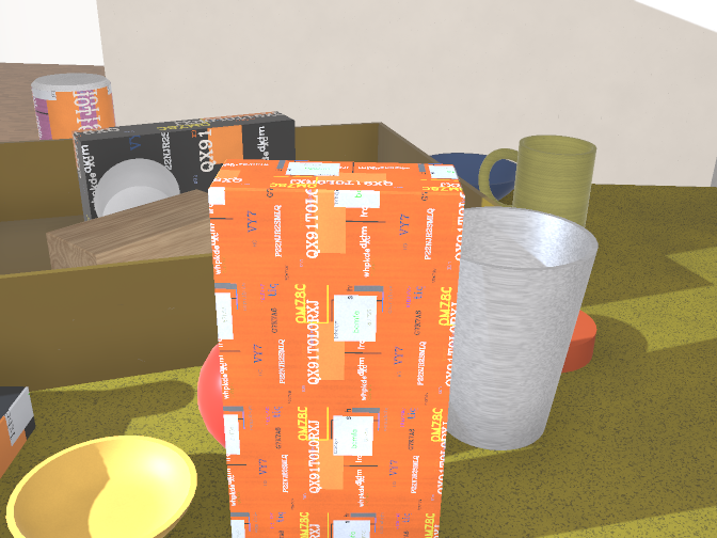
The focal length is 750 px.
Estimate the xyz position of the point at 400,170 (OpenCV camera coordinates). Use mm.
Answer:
(16, -39, 294)

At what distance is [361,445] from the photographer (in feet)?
1.04

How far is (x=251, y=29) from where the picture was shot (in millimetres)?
1072

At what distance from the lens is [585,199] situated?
652 millimetres

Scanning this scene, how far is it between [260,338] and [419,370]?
0.06 meters

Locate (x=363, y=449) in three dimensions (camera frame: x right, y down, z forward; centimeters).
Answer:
(0.2, 7.6, 31.8)

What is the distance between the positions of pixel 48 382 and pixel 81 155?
223mm

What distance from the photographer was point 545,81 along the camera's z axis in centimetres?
109.2

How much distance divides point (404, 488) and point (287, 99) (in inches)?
34.12

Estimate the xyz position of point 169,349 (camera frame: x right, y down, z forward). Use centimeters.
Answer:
(-11.8, 5.0, 47.4)

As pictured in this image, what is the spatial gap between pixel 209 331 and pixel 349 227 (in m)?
0.23

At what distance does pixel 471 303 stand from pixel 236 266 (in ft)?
0.44

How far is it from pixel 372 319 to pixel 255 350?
0.05 meters

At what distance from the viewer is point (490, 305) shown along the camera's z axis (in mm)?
365

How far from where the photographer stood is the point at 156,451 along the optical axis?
384 mm

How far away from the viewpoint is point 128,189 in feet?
1.91

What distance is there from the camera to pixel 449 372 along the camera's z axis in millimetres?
301

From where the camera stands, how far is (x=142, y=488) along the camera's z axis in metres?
0.38
